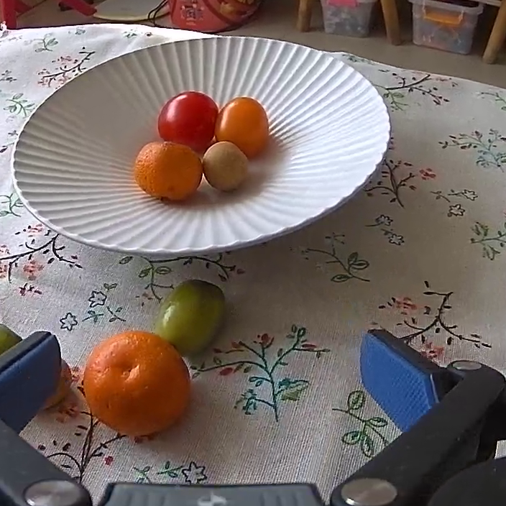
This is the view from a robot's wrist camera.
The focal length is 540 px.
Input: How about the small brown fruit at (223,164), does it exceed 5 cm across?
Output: No.
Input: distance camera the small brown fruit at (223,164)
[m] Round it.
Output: 0.29 m.
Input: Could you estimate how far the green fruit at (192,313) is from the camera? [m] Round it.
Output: 0.22 m.
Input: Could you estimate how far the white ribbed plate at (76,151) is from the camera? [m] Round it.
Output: 0.31 m.
